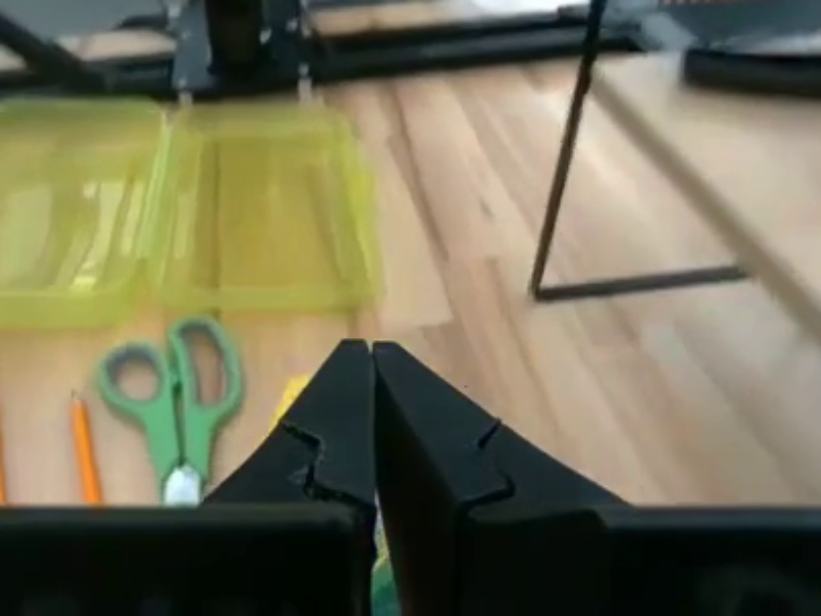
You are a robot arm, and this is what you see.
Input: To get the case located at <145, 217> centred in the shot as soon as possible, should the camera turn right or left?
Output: Left
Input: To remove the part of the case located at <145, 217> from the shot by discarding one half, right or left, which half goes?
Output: Left
